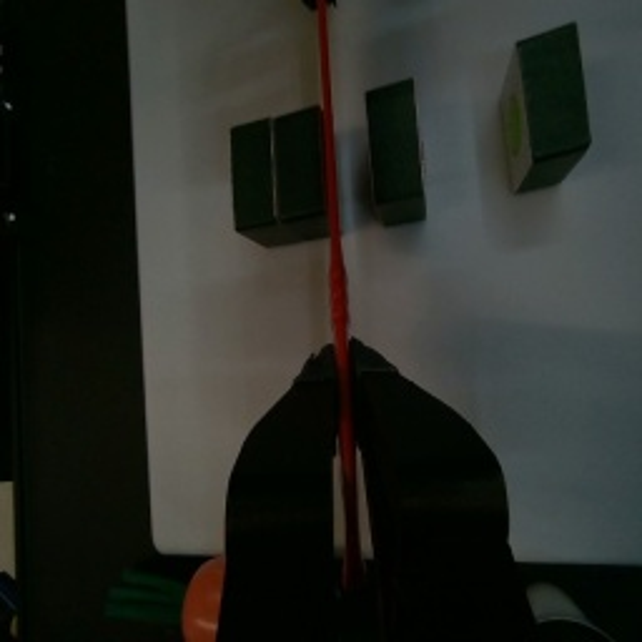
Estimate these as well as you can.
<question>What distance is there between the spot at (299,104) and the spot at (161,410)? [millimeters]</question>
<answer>162mm</answer>
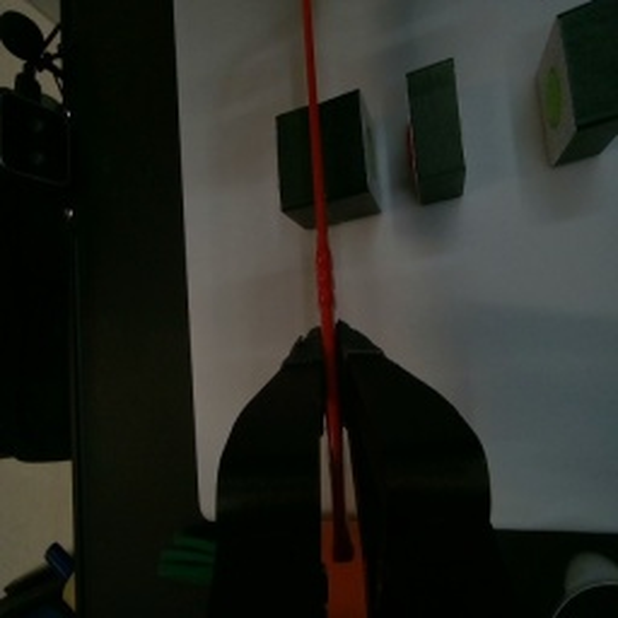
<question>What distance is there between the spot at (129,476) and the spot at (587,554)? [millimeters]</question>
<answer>262mm</answer>
